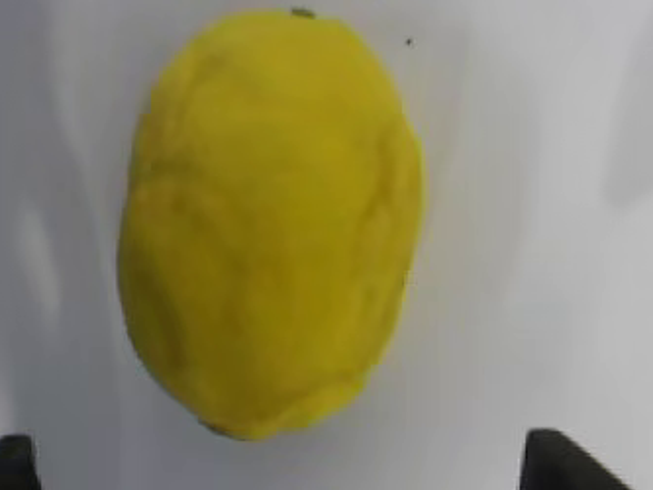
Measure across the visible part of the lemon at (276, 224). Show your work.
Physical size ≈ 4.9 cm
Endpoints: (125, 202), (418, 246)
Size in pixels = √((418 − 125)² + (246 − 202)²) = 296 px
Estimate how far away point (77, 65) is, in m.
0.188
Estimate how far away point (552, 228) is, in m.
0.171
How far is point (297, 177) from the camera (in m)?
0.140
